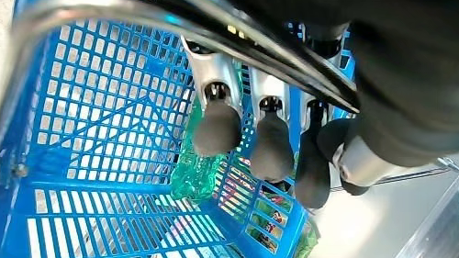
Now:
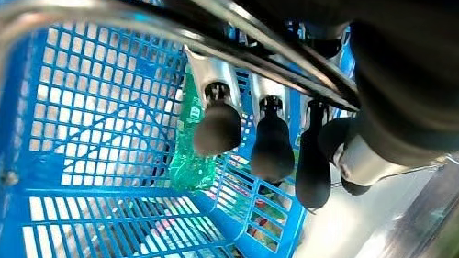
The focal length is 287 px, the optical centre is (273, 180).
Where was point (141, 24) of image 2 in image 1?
on the gripper
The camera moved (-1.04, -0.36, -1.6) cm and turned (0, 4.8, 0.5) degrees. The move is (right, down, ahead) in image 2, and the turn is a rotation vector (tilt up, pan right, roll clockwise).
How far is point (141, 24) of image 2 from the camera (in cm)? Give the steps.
In image 1: it moves with the camera, so can't triangulate
Depth by eye ≈ 7.0 cm
